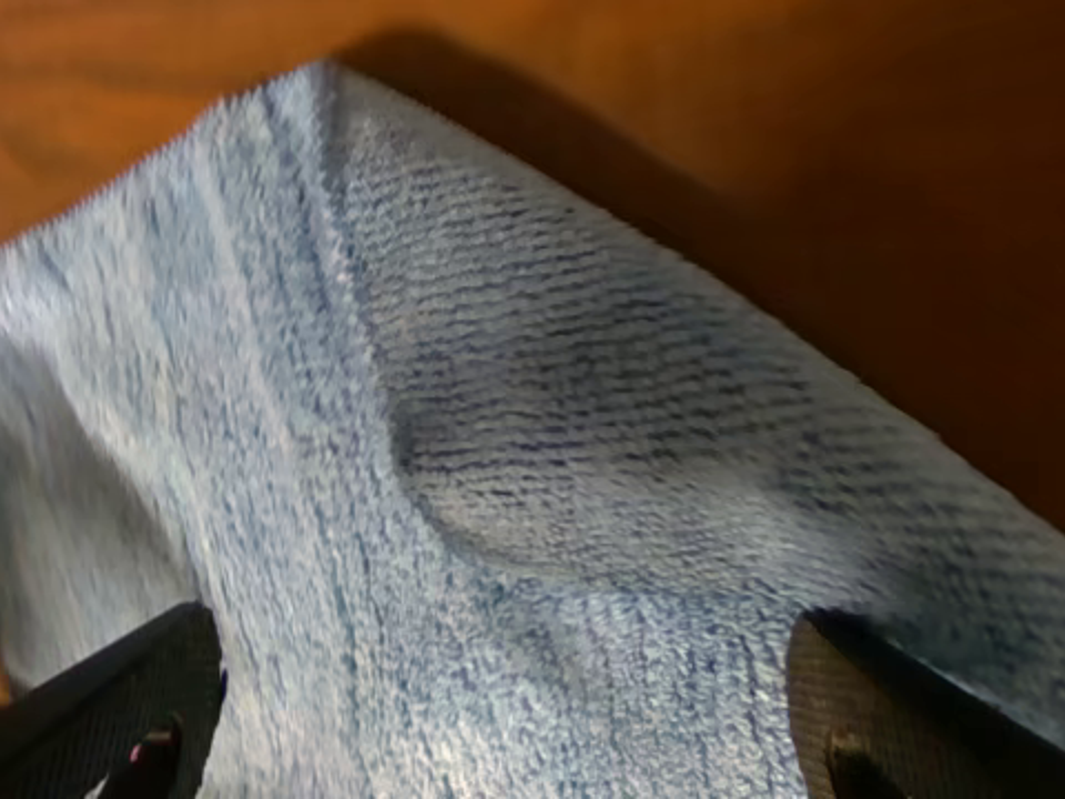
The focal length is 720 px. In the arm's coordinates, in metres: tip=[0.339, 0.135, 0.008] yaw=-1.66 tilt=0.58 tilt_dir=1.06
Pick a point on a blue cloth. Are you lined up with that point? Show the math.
Blue cloth: at (336, 391)
Going straight down, the gripper lands at: (565, 599)
Offset right in the picture ≈ -0.045 m
Offset up in the picture ≈ 0.029 m
Picture right, in the arm's axes = (cos(yaw), sin(yaw)) = (cos(-1.66), sin(-1.66)) = (-0.089, -0.996)
Picture up, in the arm's axes = (-sin(yaw), cos(yaw)) = (0.996, -0.089)
Move = offset right · picture right + offset up · picture up = -0.045 · (-0.089, -0.996) + 0.029 · (0.996, -0.089) = (0.033, 0.042) m
New position = tip + move = (0.339, 0.135) + (0.033, 0.042) = (0.372, 0.177) m
Distance to move = √(0.033² + 0.042²) = 0.053 m
Lined up (within 0.02 m)? 0.053 ≥ 0.02, so no
